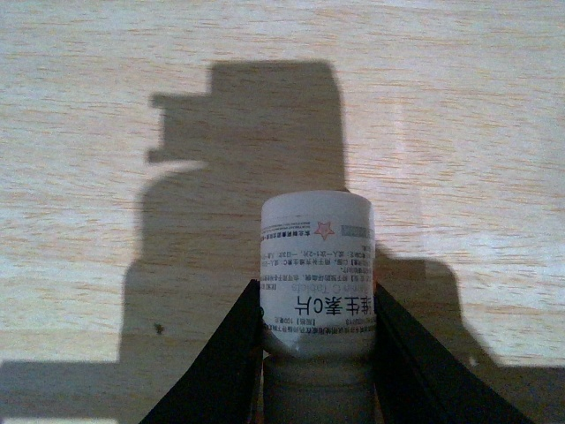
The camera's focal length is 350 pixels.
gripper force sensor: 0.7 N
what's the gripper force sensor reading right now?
0.7 N
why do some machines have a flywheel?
a flywheel stores rotational energy and helps keep the machine's speed steady.
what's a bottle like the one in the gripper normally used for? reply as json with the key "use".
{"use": "holding pills or tablets"}
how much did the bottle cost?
can't tell from a photo
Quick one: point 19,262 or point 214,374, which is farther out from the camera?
point 19,262
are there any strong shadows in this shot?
yes, there are dark shadows falling across the wooden surface.
